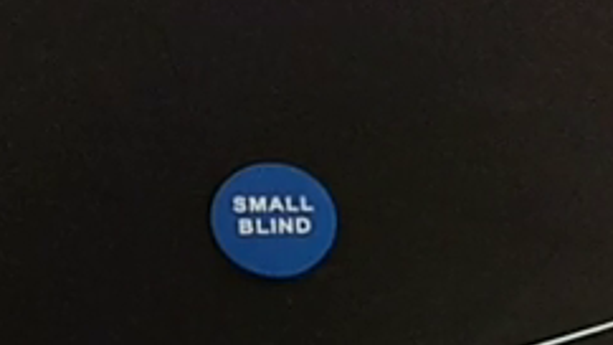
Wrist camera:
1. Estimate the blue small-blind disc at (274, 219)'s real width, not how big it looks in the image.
1.9 inches
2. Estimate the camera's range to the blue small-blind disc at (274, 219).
13.2 inches
